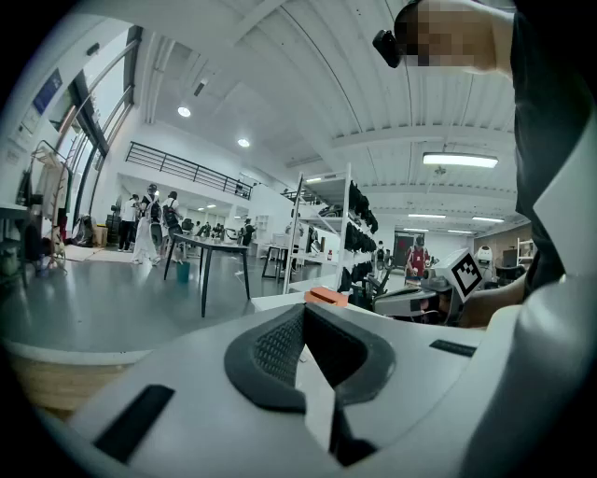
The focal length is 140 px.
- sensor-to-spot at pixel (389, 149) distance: 6.5ft
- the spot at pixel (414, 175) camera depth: 8.1ft
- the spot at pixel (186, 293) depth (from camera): 4.8ft
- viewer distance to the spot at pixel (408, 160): 6.8ft
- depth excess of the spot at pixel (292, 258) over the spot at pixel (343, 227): 1.0ft
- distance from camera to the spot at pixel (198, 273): 7.6ft
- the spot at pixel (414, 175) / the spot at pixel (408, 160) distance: 2.1ft
